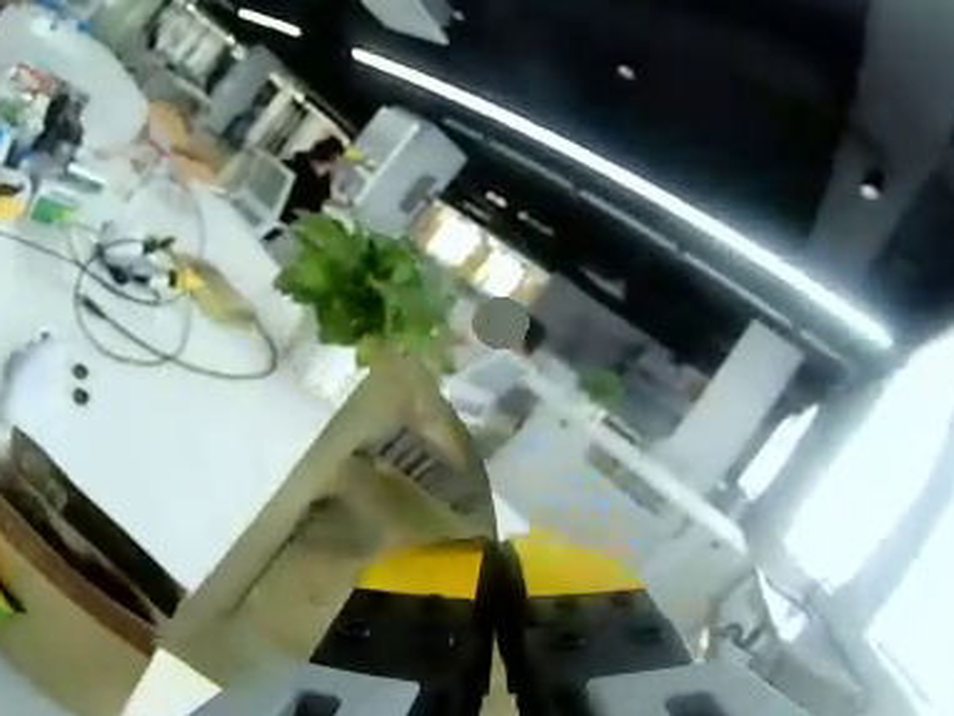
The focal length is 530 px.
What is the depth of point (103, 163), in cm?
105.6
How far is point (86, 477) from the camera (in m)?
0.352
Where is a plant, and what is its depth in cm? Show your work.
Position in the image: (368, 288)
Edge pixels: (283, 271), (446, 320)
Size in pixels = √((446 − 283)² + (320 − 271)²) = 170 px
True size ≈ 30.8 cm
Distance from the camera = focal length × true size / size in pixels = 530 × 30.8 / 170 = 96.0 cm
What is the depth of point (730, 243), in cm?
396.5
